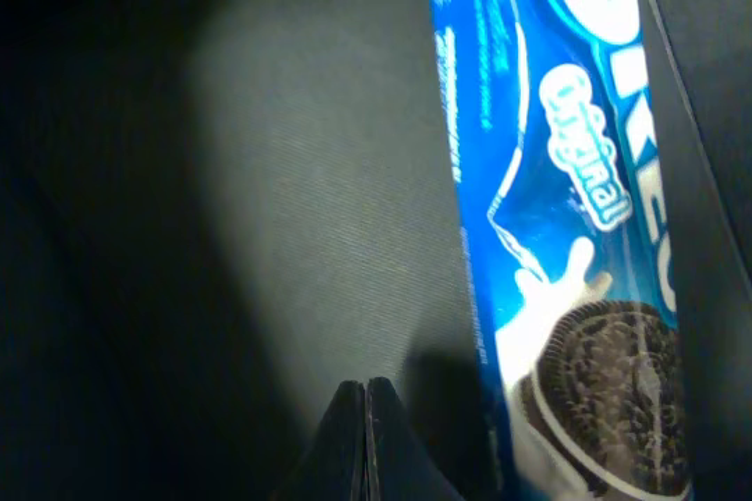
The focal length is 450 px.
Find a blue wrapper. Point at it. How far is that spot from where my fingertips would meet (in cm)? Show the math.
Where the fingertips would meet: at (356, 414), depth ≈ 9.5 cm
Blue wrapper: at (539, 57), depth ≈ 8.7 cm
Ahead = object depth - fingertip depth = 8.7 - 9.5 = -0.8 cm
Right of the fingertips ≈ 3.5 cm
Down from the fingertips ≈ -7.2 cm
Distance = √(ahead² + right² + down²) = √((-0.8)² + 3.5² + (-7.2)²) = 8.0 cm
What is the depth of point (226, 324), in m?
0.123
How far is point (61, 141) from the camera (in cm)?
11.5
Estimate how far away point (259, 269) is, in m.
0.124
